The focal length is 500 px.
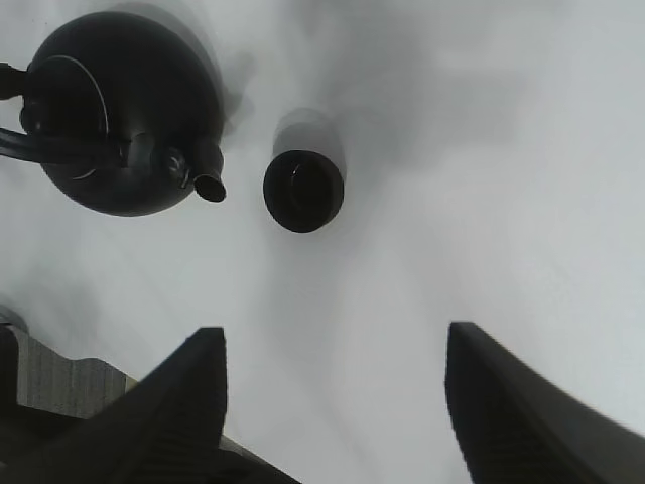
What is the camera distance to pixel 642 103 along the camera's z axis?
246 mm

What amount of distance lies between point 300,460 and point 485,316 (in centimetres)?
18.8

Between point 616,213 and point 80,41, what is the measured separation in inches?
11.92

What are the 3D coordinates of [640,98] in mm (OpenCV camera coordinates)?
(153, -61, 246)

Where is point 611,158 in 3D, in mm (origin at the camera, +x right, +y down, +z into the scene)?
(145, -33, 256)

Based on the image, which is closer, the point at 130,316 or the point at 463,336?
the point at 463,336

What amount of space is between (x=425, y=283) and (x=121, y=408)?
9.85 inches

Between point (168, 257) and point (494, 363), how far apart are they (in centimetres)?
34.9

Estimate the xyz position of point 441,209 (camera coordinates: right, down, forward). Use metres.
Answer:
(0.071, -0.009, 0.300)

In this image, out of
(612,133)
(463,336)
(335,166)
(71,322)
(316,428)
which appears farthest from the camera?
(71,322)

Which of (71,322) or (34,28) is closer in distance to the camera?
(34,28)

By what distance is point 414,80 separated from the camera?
293mm

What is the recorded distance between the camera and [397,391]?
0.336m

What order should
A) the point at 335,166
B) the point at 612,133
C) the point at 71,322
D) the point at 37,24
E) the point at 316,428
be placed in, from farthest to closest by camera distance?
1. the point at 71,322
2. the point at 37,24
3. the point at 316,428
4. the point at 335,166
5. the point at 612,133

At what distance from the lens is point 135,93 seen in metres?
0.281

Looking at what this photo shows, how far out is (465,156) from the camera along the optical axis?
0.945ft

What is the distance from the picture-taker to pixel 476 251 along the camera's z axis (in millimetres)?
295

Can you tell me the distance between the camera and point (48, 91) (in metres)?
0.271

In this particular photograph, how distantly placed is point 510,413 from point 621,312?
22.3 centimetres

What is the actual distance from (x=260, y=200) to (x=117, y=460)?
0.965 feet

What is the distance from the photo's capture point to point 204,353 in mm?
101

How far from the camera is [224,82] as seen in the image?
35.1cm

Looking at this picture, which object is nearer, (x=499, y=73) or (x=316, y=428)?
(x=499, y=73)
